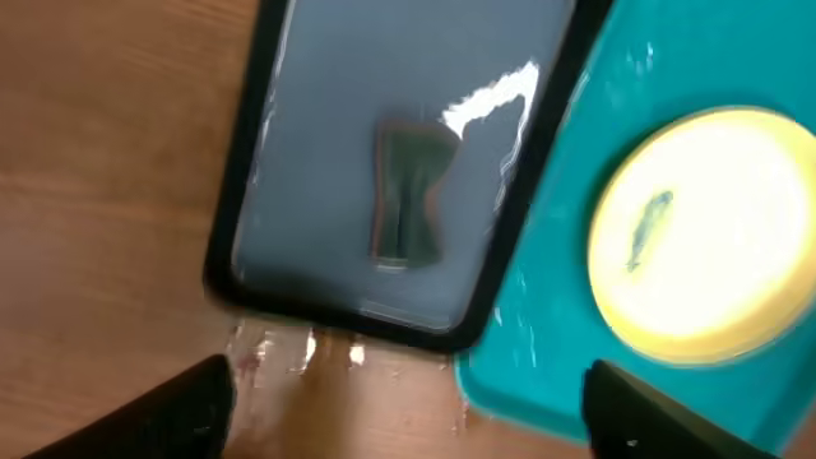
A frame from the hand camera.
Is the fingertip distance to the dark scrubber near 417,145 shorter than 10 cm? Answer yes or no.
no
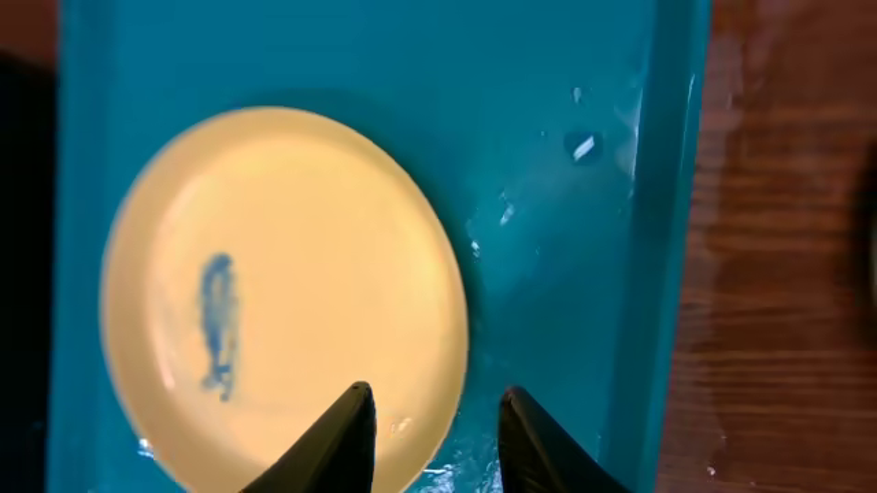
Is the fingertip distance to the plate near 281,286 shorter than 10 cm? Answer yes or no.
no
